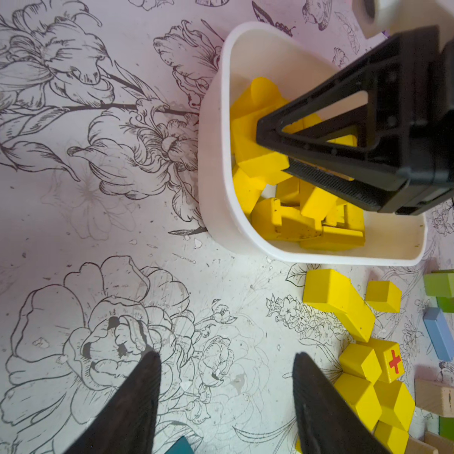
Question: Is the yellow cube @ 383,295 left or right of the gripper, and by how much? A rough figure will do.
Answer: Right 17cm.

Question: Does the white tub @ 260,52 lie closer than 40cm to the tips of the claw?
Answer: Yes.

Question: From the camera, how far is the yellow cube @ 383,295? A rough figure will do.
Answer: Approx. 28cm.

